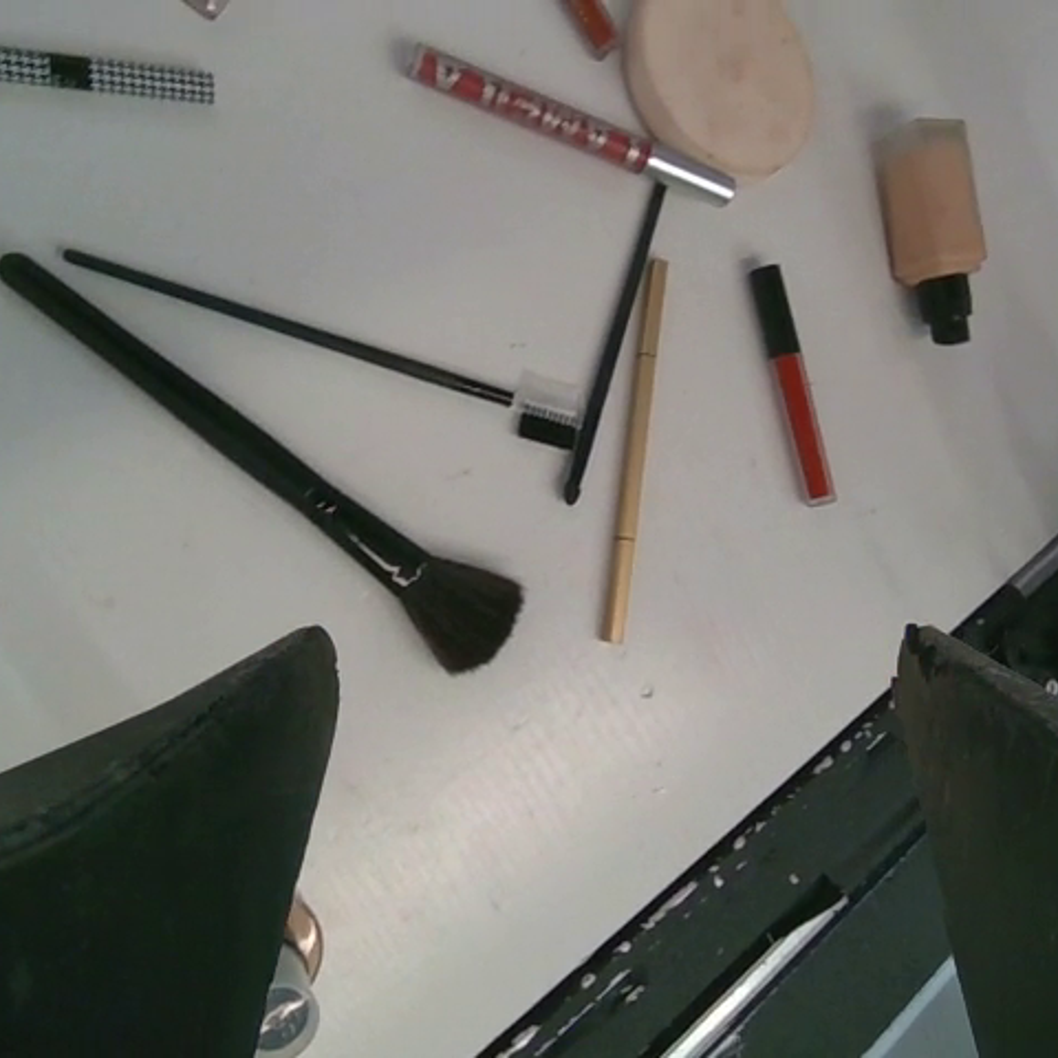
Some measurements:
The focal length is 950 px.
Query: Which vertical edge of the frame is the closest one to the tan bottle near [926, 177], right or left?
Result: right
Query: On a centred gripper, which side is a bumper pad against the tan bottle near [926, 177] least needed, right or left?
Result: left
